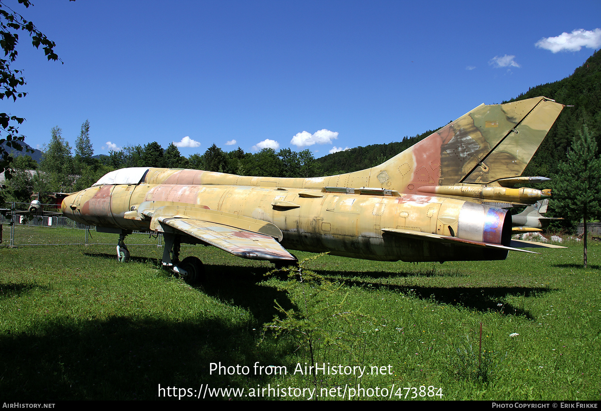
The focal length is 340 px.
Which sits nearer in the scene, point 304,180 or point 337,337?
point 337,337

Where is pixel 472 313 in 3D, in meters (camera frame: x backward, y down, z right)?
(-7.86, 2.51, 3.99)

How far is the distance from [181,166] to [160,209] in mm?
67174

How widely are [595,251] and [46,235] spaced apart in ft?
123

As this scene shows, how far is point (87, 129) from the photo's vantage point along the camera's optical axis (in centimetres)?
6512

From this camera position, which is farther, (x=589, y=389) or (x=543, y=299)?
(x=543, y=299)

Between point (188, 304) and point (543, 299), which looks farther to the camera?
point (543, 299)

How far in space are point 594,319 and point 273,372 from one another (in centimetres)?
738

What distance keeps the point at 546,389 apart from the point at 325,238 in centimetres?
601

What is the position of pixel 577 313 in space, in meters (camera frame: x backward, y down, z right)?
(-7.99, 2.53, 6.52)

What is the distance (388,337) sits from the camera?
6.20 m

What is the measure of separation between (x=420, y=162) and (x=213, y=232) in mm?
6128

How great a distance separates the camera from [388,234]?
9.01 meters

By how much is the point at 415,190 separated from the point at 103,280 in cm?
929

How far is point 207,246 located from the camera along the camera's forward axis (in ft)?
69.2

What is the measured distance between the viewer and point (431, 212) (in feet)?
28.1

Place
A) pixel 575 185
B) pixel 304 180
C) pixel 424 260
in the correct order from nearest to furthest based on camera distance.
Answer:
pixel 424 260
pixel 304 180
pixel 575 185

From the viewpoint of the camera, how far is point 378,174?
10.3 m

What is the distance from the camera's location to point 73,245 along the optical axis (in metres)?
18.5

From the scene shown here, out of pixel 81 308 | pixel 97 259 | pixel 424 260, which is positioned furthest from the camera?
pixel 97 259

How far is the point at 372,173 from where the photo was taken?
412 inches

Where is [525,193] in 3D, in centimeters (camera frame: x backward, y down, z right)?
(-846, -29, 562)

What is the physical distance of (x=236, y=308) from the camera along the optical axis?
7668mm
